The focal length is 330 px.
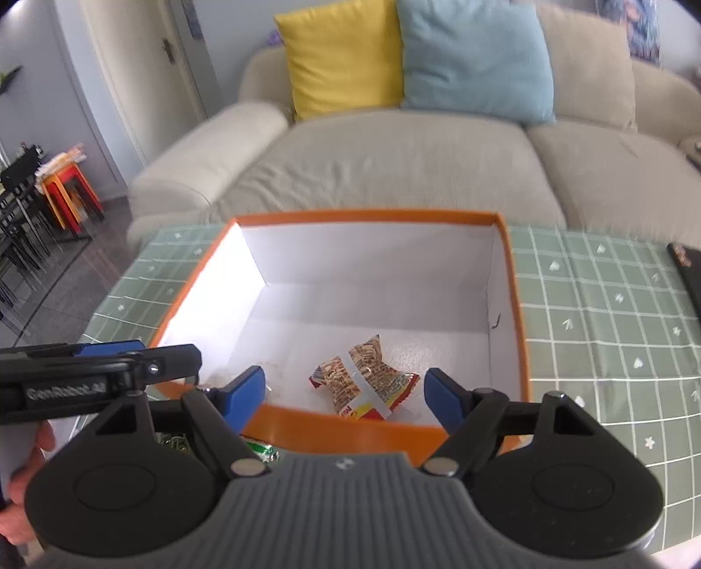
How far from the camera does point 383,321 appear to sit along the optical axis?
1.205 ft

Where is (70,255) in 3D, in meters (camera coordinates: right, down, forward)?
(-1.955, -0.283, 1.715)

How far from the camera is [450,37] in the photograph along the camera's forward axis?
654mm

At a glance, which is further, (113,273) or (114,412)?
(113,273)

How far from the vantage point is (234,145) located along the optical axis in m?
0.81

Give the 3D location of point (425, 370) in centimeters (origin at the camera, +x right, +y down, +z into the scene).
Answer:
(8.0, 7.5, 31.8)

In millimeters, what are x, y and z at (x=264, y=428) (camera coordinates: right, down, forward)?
(-63, 104, 235)

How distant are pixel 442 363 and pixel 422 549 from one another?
29.9 cm

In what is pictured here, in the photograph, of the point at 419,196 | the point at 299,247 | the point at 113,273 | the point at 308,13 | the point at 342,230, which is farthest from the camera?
the point at 113,273

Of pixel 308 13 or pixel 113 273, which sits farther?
pixel 113 273

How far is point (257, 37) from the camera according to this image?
3.403 ft

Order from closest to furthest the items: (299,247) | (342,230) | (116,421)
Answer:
1. (116,421)
2. (342,230)
3. (299,247)

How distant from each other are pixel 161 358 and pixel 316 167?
1.945ft

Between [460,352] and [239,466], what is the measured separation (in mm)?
303

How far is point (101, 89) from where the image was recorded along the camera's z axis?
4.452 feet

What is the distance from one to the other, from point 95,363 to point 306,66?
41.37 inches

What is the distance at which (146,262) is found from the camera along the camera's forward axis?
0.56 m

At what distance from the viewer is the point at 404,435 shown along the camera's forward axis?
0.18m

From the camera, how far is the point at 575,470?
4.6cm

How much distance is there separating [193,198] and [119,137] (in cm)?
172.2

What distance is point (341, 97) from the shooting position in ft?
2.89

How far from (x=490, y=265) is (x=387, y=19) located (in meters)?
0.86

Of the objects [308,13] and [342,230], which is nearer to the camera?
[342,230]
